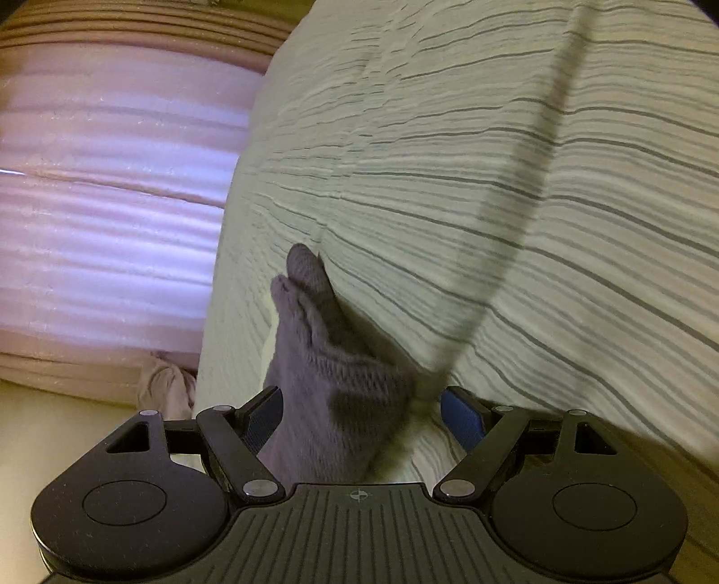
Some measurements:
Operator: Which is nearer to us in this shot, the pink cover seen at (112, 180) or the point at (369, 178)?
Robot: the point at (369, 178)
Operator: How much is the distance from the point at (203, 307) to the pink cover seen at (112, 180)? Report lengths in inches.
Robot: roughly 34.0 in
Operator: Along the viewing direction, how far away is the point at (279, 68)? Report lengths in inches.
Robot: roughly 34.4 in
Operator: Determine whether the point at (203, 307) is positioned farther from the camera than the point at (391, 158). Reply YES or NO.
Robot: YES
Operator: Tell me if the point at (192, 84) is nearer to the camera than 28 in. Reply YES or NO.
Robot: NO
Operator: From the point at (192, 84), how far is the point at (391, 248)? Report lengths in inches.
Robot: roughly 67.9 in
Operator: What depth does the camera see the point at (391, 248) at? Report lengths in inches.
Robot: roughly 9.2 in
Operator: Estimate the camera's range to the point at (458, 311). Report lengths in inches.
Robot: roughly 6.7 in
